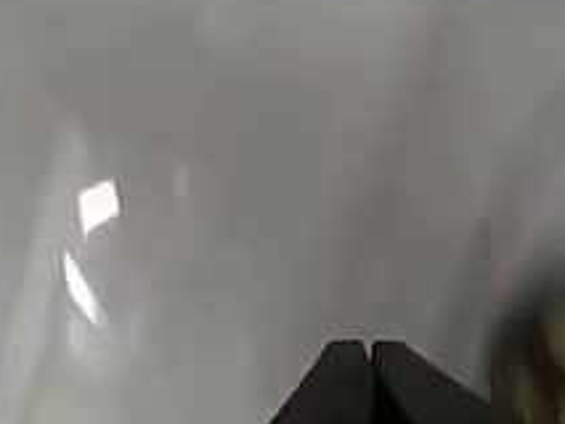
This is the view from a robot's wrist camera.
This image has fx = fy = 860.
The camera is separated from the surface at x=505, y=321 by 0.257 meters.
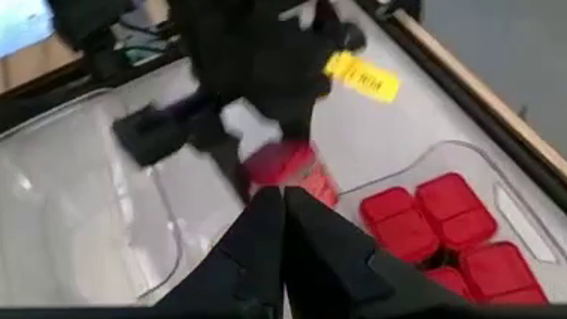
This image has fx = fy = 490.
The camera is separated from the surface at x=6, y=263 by 0.550 meters.
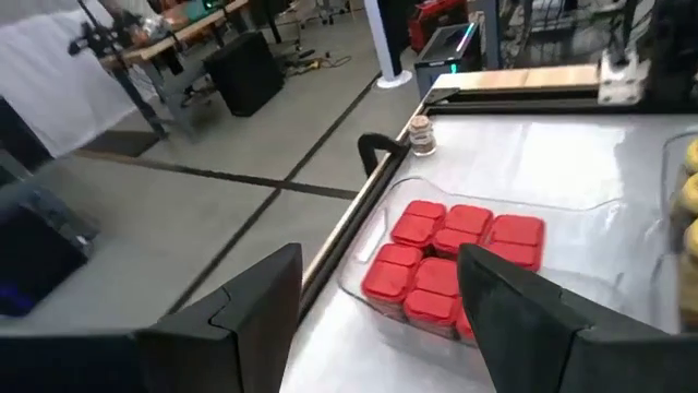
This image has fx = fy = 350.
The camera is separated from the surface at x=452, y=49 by 1.819 meters.
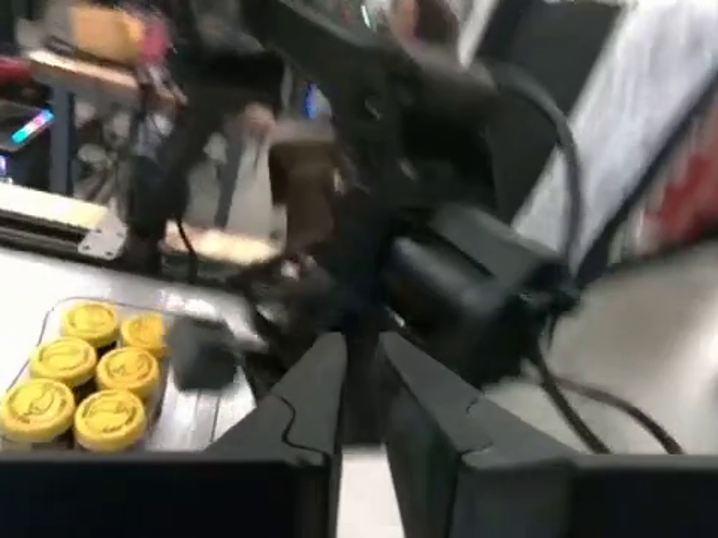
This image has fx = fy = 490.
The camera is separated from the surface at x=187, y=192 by 0.610 meters.
